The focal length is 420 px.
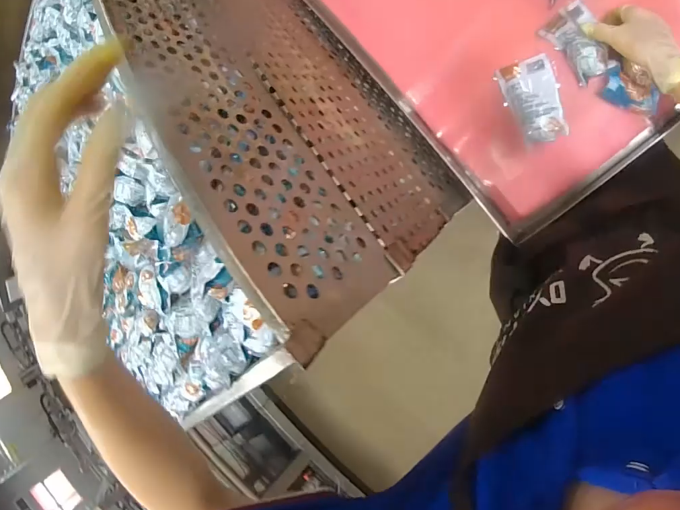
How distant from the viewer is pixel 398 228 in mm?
461

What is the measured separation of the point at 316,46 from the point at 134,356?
0.57 m

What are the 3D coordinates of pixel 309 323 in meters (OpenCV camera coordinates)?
(-0.025, 0.052, 0.315)

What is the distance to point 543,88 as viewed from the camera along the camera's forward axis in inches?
18.22

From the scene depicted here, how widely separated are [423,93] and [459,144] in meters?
0.10

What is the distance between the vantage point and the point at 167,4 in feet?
1.32

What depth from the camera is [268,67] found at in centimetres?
45.9

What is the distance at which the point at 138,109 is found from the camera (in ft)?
1.05

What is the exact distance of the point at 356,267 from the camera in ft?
1.25

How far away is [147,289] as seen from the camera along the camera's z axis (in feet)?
1.46

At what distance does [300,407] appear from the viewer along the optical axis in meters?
2.42

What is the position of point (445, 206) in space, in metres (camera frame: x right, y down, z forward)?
(0.147, -0.069, 0.565)

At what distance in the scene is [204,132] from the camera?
1.154ft

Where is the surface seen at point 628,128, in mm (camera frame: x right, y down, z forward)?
(418, -188, 482)
